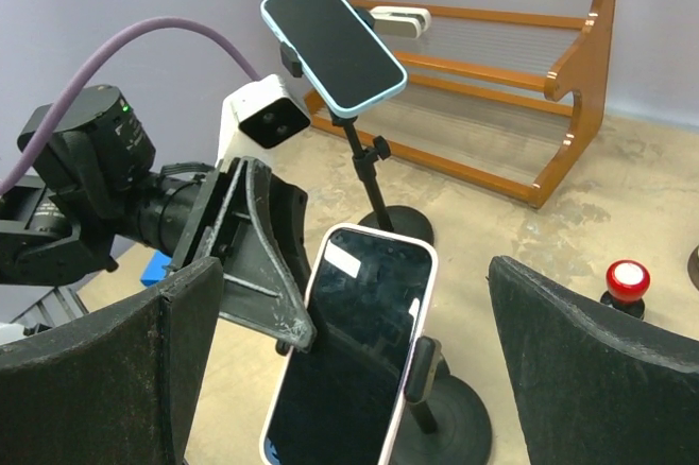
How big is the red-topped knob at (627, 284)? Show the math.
Real span: about 4.0 cm
Edges: (627, 260), (627, 304)
Apparent span = 304 - 260 = 44 px
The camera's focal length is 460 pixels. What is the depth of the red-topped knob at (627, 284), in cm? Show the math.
Depth = focal length * real span / apparent span = 460 * 4.0 / 44 = 41.8 cm
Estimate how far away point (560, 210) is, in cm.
57.6
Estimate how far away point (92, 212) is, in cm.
32.2
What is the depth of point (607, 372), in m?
0.080
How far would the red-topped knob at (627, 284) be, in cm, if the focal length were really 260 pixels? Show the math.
Depth = focal length * real span / apparent span = 260 * 4.0 / 44 = 23.6 cm
